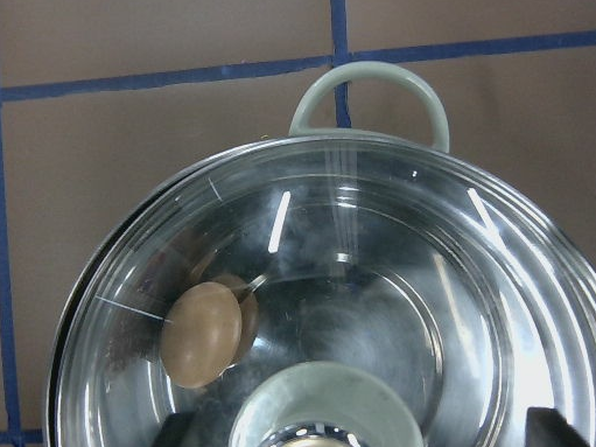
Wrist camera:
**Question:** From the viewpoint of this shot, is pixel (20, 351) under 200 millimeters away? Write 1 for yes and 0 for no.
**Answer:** 0

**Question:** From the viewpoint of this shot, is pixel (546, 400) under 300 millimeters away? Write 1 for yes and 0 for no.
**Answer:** 1

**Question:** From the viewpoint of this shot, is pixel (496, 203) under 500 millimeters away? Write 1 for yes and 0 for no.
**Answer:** 1

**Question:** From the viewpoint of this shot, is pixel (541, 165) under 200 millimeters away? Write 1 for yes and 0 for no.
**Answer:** 0

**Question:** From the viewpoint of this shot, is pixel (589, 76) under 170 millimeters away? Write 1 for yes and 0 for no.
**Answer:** 0

